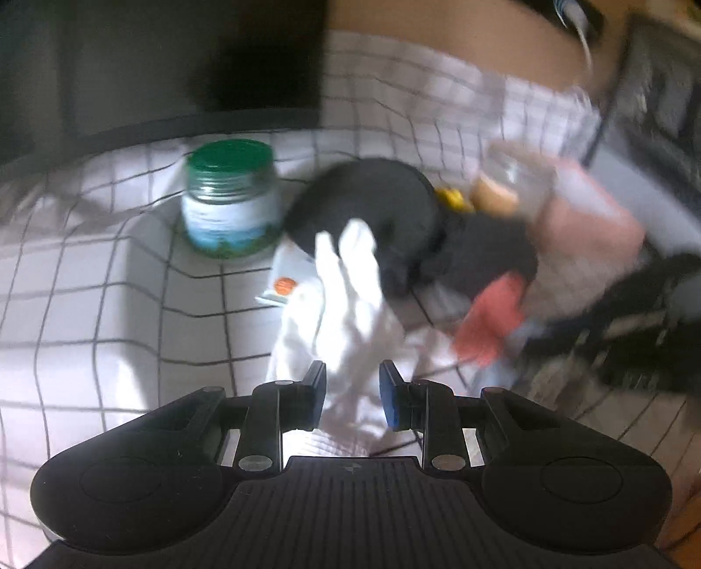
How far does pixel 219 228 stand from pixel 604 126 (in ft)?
2.049

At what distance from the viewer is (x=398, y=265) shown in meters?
0.218

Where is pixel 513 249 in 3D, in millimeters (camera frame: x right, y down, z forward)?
(119, -29, 218)

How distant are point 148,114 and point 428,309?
0.887 feet

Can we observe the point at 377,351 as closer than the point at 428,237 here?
Yes

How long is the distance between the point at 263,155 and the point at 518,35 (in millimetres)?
445

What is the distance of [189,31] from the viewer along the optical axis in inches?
6.39

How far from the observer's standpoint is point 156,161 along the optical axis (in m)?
0.277

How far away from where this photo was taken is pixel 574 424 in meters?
0.064

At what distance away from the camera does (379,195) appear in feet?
0.805

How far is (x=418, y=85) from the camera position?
349mm

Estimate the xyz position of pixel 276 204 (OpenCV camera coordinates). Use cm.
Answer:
(-5.5, -6.3, 23.4)

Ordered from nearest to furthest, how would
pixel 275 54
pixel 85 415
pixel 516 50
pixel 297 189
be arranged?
pixel 85 415 < pixel 275 54 < pixel 297 189 < pixel 516 50

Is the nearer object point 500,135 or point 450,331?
point 450,331

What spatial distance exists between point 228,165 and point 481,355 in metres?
0.212

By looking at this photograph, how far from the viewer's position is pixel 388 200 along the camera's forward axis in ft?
0.787

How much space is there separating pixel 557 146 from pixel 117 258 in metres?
0.641

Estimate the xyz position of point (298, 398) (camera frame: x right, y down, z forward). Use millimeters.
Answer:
(-17, 35, 98)

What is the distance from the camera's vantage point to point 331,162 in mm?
330

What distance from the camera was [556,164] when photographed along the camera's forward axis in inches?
17.29

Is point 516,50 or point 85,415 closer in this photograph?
point 85,415

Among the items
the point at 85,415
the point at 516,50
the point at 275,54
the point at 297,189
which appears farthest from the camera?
the point at 516,50

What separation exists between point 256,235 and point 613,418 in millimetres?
318
